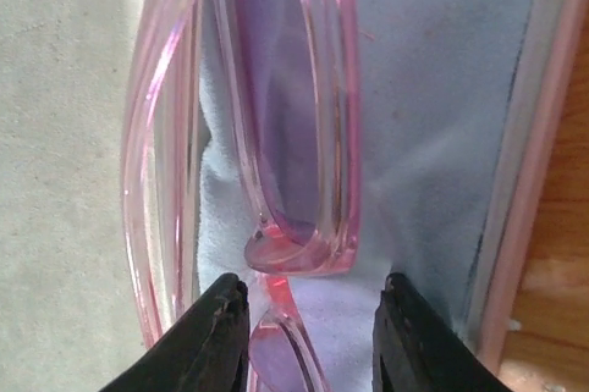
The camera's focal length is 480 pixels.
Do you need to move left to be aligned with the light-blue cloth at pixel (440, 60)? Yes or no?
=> no
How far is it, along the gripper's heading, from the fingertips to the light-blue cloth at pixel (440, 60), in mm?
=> 6 mm.
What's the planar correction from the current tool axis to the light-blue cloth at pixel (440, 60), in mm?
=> Right by 21 mm, then up by 47 mm.
